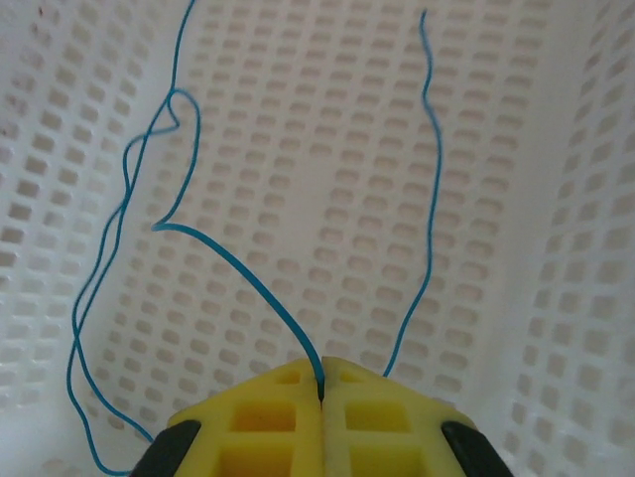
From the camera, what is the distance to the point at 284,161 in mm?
188

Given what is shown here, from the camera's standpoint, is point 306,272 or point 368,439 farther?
point 306,272

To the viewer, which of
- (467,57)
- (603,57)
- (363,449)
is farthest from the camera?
(467,57)

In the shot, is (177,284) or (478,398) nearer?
(478,398)

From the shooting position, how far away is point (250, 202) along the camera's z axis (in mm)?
189

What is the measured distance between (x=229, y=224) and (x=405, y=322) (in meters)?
0.09

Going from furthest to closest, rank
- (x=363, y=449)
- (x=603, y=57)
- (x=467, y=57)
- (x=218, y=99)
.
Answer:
(x=218, y=99) → (x=467, y=57) → (x=603, y=57) → (x=363, y=449)

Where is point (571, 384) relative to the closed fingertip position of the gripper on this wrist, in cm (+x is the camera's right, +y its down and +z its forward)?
(7.5, 1.0, 2.1)

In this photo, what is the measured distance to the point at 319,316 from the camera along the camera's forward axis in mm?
173

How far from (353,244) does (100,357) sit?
0.14 metres

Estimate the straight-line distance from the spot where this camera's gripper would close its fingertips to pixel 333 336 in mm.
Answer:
77

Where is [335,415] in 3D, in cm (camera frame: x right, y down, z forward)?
(0.3, 3.0, 6.6)

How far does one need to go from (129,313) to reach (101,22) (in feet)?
0.45

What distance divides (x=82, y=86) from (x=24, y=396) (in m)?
0.15

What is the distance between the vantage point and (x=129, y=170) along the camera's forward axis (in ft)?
0.66

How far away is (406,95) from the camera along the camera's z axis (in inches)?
7.04

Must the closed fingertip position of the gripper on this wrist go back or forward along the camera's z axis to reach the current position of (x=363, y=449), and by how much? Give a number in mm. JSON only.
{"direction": "back", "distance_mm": 35}

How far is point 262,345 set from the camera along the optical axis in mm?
177

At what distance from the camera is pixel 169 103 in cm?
20.5

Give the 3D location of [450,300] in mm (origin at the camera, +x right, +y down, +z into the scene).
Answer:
(56, 26, 162)

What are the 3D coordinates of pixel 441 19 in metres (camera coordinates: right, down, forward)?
(0.059, -0.102, 0.180)

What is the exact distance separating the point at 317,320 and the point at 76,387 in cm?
12.7

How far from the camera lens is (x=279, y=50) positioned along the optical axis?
0.20 m

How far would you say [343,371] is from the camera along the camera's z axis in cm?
8.3

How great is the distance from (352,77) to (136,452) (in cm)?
20.5

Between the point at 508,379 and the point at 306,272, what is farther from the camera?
the point at 306,272

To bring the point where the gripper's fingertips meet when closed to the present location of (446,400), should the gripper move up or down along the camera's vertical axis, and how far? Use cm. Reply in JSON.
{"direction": "down", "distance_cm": 3.2}
